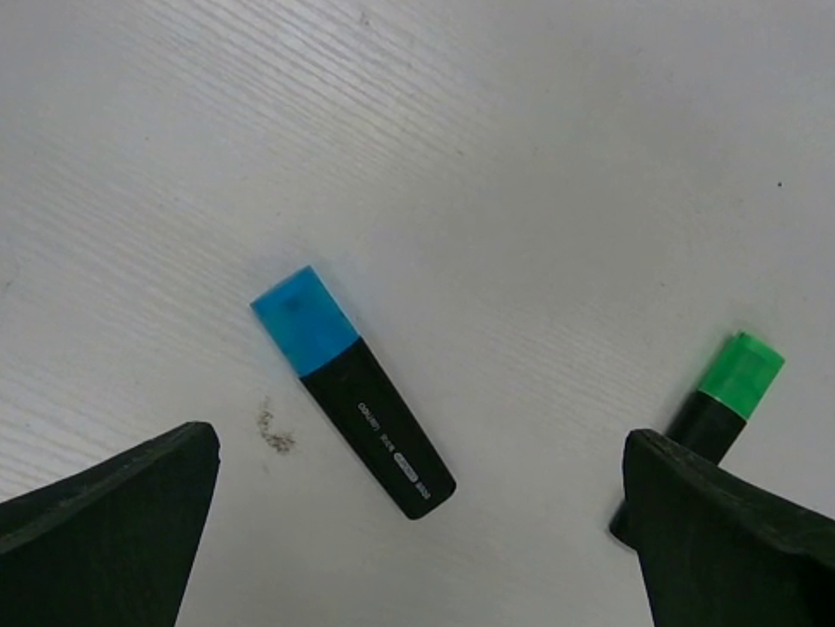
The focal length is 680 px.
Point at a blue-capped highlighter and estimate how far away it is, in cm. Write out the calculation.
Position in the image: (338, 369)
Edges: (278, 284), (436, 505)
Size in pixels = √((436 − 278)² + (505 − 284)²) = 272 px
True size ≈ 10.4 cm
Depth = focal length × true size ÷ size in pixels = 680 × 10.4 ÷ 272 = 26.0 cm
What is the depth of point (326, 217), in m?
0.250
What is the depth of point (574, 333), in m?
0.279
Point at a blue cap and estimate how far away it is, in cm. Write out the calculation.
Position in the image: (300, 316)
Edges: (279, 283), (331, 358)
Size in pixels = √((331 − 279)² + (358 − 283)²) = 91 px
True size ≈ 3.2 cm
Depth = focal length × true size ÷ size in pixels = 680 × 3.2 ÷ 91 = 23.9 cm
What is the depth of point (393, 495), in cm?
26.1
